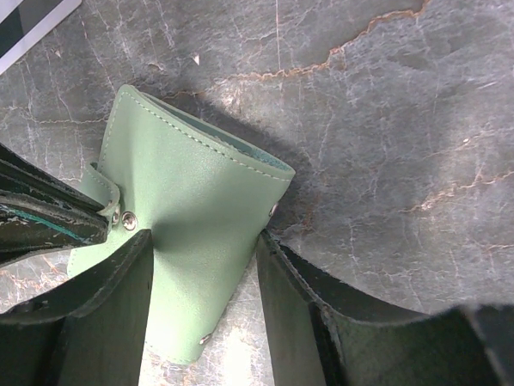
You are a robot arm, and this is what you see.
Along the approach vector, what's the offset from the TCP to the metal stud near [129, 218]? about 0.008m
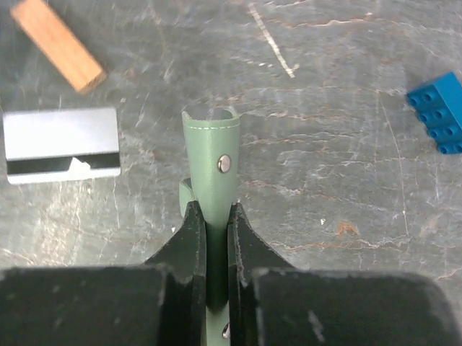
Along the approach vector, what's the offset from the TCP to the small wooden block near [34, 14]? about 0.150m
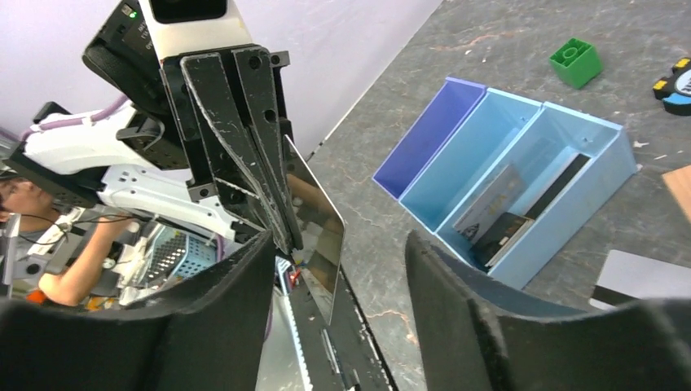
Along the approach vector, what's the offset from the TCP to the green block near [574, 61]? about 0.268m
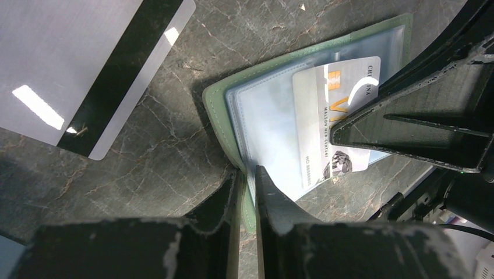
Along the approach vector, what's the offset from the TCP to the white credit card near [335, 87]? about 0.043m
